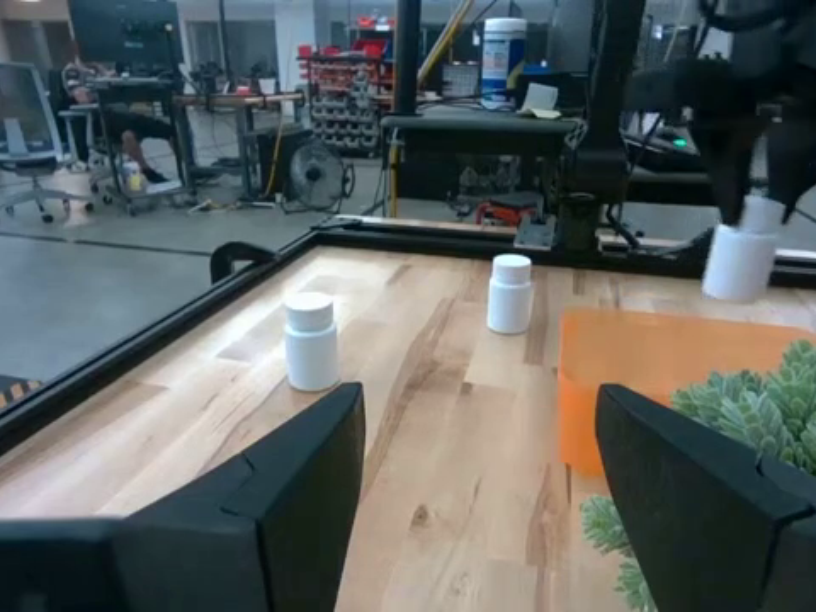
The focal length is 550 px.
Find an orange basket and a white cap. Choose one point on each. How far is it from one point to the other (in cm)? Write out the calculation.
Orange basket: pixel (645, 351), depth ≈ 42.0 cm
White cap: pixel (310, 306), depth ≈ 41.9 cm
Offset in the image plane ≈ 25.7 cm
Depth offset = 42.0 - 41.9 = 0.1 cm
Distance = √(offset in the image plane² + depth offset²) = √(25.7² + 0.1²) = 25.7 cm
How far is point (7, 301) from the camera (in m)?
2.321
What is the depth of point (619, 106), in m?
0.616
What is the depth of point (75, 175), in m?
3.426
